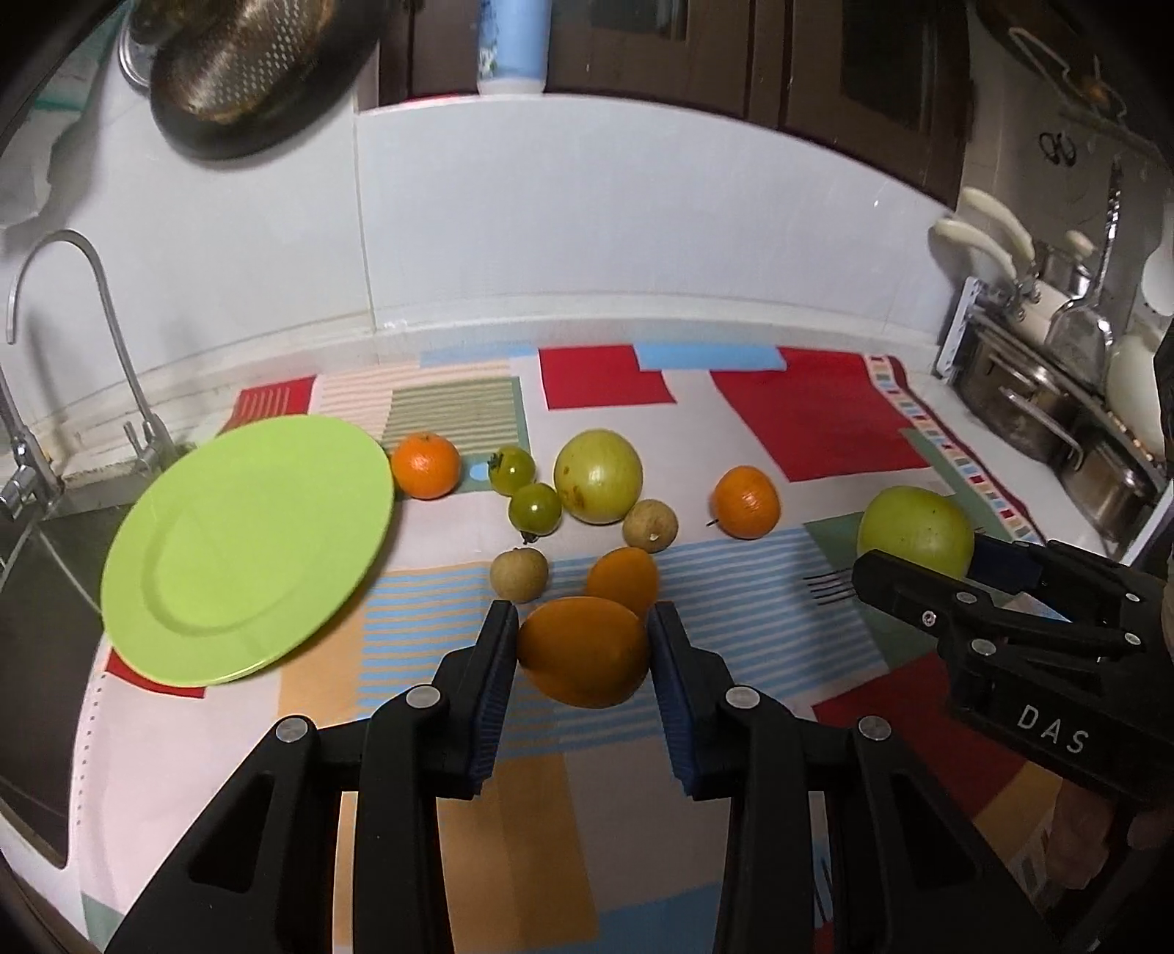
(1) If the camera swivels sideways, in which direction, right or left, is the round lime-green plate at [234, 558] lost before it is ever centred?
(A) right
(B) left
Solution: A
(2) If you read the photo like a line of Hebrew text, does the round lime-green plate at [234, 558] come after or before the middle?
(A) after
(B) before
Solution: A
